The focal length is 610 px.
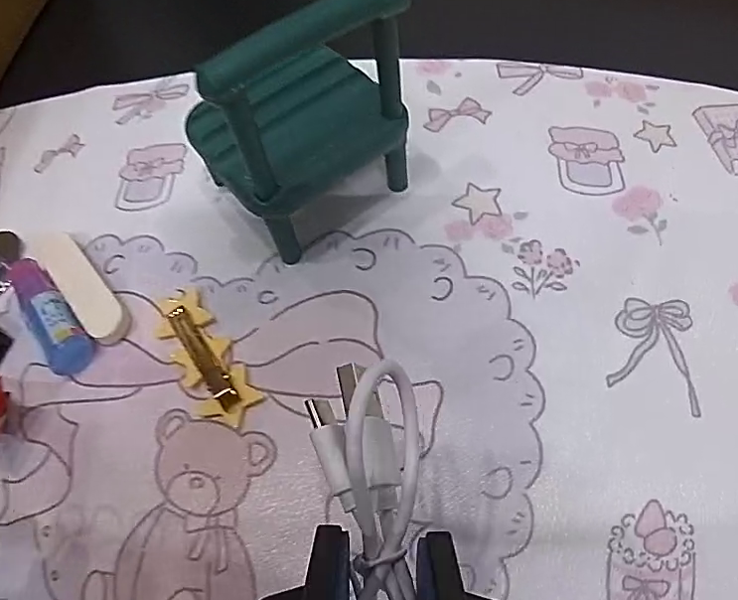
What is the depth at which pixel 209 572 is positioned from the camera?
0.17 m

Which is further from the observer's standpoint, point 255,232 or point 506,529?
point 255,232

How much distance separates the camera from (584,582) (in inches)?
6.36

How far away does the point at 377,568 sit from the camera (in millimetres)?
116

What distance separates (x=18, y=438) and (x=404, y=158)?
17.9cm

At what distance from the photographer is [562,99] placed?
25.0 cm

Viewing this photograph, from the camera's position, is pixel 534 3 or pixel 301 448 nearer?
pixel 301 448

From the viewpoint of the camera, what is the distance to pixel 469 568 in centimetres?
16.8

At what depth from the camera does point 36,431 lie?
203 millimetres

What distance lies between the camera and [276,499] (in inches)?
7.23

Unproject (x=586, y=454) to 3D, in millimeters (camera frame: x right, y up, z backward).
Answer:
(69, -47, -180)

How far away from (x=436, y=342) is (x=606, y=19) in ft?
0.67

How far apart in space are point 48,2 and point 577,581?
1.493 ft

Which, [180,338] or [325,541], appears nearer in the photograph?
[325,541]

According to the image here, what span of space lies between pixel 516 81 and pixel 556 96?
1.9 centimetres

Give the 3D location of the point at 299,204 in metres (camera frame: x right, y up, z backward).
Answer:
(-0.022, 0.031, -0.195)

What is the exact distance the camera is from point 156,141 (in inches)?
10.32

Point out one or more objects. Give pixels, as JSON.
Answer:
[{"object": "coiled white USB cable", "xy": [374, 459]}]
